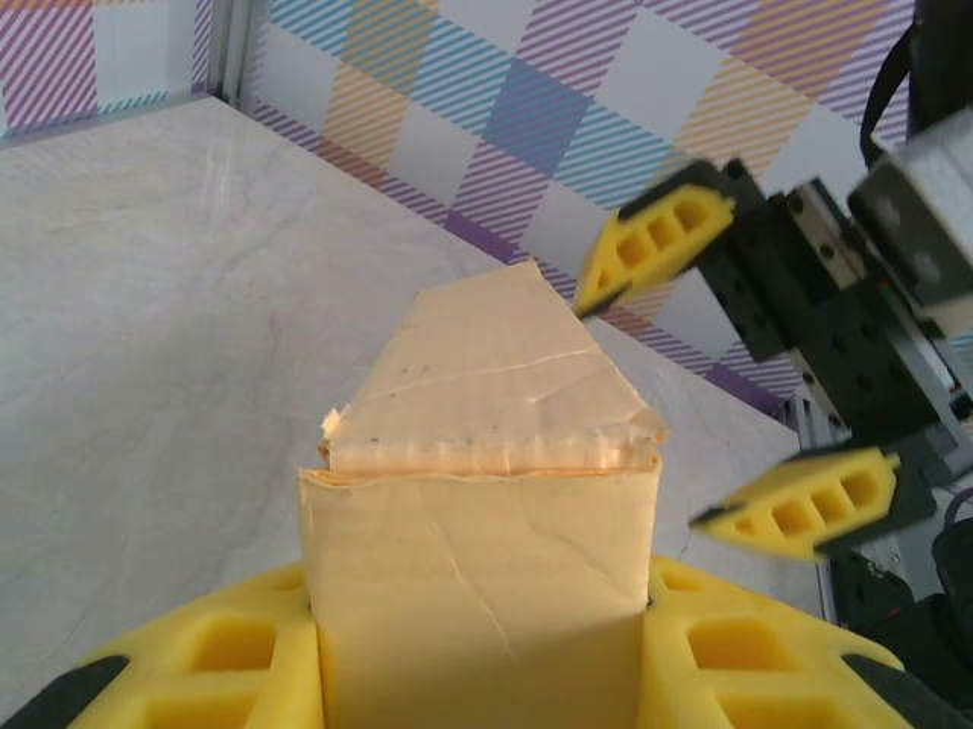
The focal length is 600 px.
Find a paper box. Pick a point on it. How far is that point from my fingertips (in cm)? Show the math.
Where the fingertips would meet: at (482, 592), depth ≈ 9.3 cm
Paper box: at (478, 512), depth ≈ 6.5 cm
Ahead = object depth - fingertip depth = 6.5 - 9.3 = -2.8 cm
Right of the fingertips ≈ -0.1 cm
Down from the fingertips ≈ -1.9 cm
Distance = sqrt(ahead^2 + right^2 + down^2) = sqrt((-2.8)^2 + (-0.1)^2 + (-1.9)^2) = 3.4 cm
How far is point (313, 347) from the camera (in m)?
0.43
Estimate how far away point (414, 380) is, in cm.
8.5
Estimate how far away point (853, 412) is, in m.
0.22
